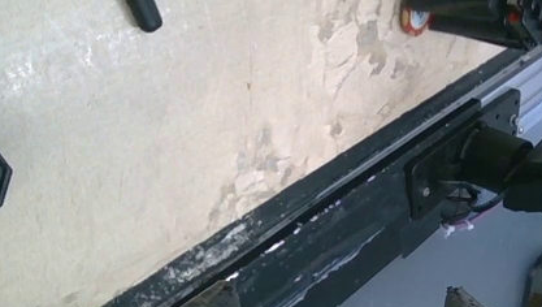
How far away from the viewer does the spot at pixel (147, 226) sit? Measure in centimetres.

around 36.2 centimetres

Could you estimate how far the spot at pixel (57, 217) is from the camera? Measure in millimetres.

around 323 millimetres

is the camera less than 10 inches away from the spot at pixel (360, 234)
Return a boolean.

false

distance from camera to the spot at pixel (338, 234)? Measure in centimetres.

around 48.6 centimetres

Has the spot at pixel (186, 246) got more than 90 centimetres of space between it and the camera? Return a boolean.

false

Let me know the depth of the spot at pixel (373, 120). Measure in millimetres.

around 474 millimetres

